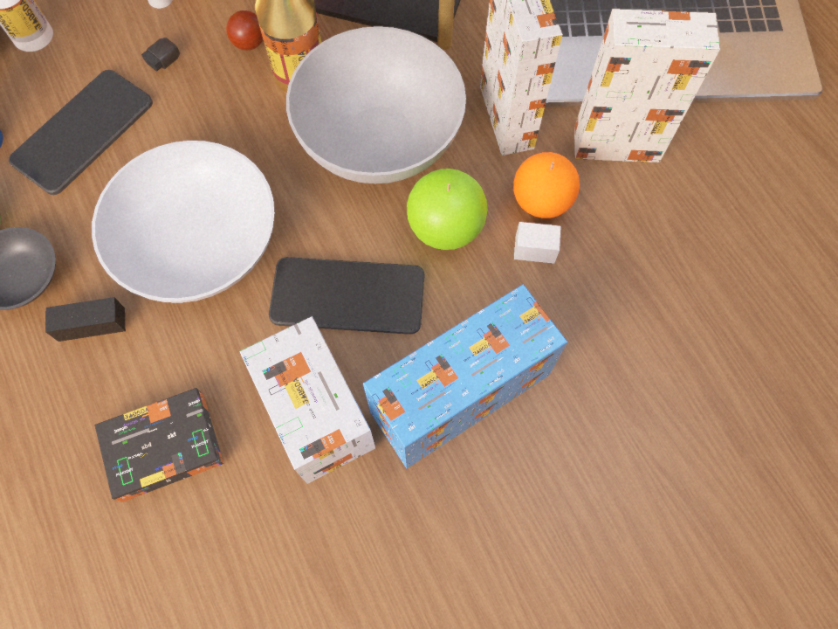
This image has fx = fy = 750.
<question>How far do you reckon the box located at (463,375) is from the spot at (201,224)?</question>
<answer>0.341 meters</answer>
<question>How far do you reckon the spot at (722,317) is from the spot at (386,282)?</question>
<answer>0.338 meters</answer>
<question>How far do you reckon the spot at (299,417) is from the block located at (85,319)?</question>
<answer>0.250 meters</answer>
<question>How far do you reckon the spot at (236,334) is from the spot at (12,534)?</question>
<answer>0.265 meters</answer>
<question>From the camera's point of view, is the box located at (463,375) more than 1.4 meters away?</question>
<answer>no</answer>
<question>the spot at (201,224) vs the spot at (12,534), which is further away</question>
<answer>the spot at (201,224)</answer>
